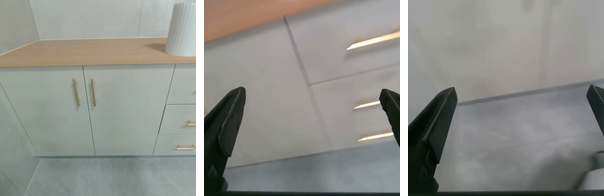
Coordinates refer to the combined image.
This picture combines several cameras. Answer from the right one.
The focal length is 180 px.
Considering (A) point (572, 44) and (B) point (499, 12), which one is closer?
(B) point (499, 12)

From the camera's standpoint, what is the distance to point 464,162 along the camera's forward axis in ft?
2.60

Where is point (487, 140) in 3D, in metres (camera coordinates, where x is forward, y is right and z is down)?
(0.835, -0.092, 0.203)

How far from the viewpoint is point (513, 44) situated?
23.40 inches

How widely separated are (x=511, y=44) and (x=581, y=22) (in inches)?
9.39

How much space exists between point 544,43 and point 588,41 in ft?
0.54

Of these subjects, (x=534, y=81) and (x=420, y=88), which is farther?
(x=534, y=81)

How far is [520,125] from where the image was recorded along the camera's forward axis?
861mm

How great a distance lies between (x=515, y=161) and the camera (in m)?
0.77

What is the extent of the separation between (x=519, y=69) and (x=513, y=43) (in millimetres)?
133

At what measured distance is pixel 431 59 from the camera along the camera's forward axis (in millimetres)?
603

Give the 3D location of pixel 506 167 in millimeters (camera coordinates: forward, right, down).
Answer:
(764, -1, 307)

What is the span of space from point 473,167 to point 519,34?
58.9 cm

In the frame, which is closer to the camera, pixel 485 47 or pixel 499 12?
pixel 499 12

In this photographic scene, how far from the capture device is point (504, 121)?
0.88 meters

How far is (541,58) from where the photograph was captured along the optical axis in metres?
0.67

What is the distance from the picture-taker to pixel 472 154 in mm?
806
